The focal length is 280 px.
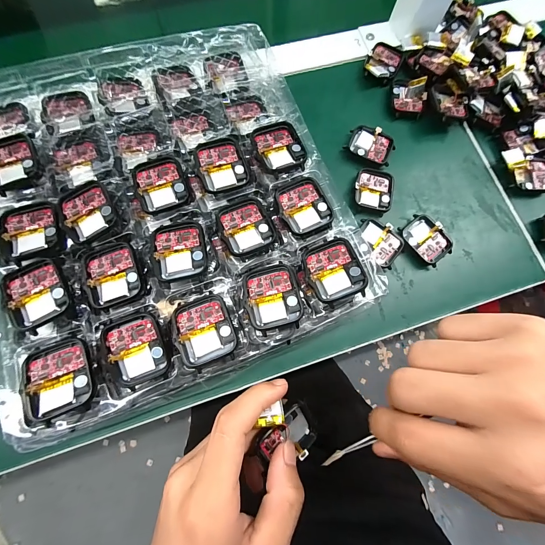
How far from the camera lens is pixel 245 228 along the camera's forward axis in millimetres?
212

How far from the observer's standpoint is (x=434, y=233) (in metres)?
0.266

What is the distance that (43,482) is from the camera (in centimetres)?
80.8

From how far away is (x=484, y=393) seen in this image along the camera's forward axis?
0.116 meters

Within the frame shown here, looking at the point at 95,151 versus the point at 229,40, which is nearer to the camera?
the point at 95,151

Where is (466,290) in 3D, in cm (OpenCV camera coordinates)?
(18.3, 1.7, 26.3)

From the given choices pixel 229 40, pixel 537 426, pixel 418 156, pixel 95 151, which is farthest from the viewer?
pixel 418 156

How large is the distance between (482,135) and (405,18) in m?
0.157

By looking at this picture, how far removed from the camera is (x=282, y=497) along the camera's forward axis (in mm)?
157

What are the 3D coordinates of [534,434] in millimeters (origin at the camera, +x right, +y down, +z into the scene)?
(97, 60, 103)

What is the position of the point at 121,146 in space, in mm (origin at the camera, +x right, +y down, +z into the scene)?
(-124, -104, 228)

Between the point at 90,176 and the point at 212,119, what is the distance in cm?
11.1

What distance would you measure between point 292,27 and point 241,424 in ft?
2.773

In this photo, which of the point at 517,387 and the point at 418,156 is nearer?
the point at 517,387

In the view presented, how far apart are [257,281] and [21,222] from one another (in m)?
0.180

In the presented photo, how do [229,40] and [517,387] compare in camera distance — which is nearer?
[517,387]

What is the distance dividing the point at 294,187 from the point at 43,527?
116.0cm

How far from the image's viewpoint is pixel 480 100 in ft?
0.971

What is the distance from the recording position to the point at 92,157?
232 mm

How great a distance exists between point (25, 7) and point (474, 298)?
125.9 centimetres

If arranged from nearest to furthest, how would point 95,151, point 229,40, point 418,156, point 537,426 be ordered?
point 537,426, point 95,151, point 229,40, point 418,156

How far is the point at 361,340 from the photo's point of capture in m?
0.249

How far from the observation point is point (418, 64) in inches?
11.84
